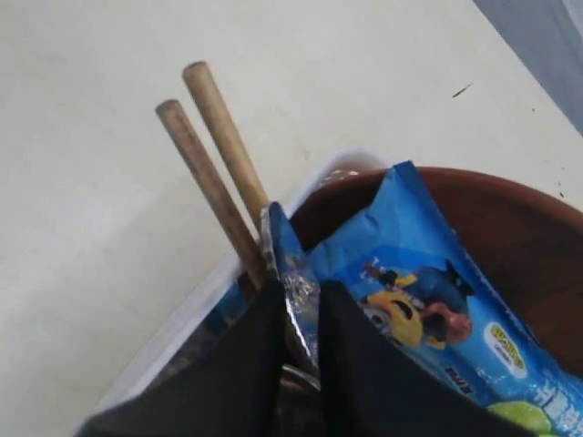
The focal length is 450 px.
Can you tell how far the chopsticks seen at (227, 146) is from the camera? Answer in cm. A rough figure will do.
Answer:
12 centimetres or so.
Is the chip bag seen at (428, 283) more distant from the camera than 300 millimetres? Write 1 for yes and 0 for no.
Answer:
0
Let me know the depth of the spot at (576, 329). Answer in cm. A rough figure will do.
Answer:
Somewhere near 15 centimetres.
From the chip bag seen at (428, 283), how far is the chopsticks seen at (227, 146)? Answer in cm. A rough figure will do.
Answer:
Approximately 7 centimetres.
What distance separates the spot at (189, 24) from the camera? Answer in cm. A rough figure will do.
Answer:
I'd estimate 25 centimetres.
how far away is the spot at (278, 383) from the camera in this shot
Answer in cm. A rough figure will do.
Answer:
I'd estimate 11 centimetres.
